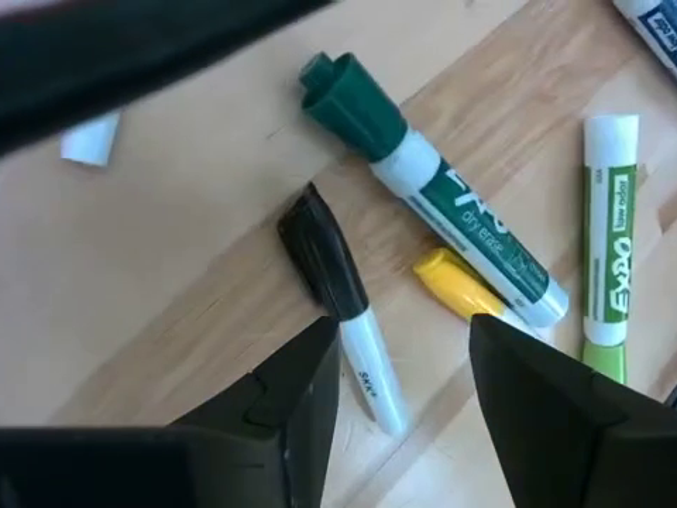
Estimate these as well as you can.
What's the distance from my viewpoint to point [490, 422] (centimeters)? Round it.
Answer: About 9 cm.
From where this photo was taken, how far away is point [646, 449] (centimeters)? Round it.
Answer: About 5 cm.
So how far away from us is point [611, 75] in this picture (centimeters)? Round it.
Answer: About 17 cm.
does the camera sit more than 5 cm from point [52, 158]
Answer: Yes.
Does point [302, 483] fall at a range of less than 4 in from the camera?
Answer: Yes.
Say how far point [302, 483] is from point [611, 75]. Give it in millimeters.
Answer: About 184 mm.
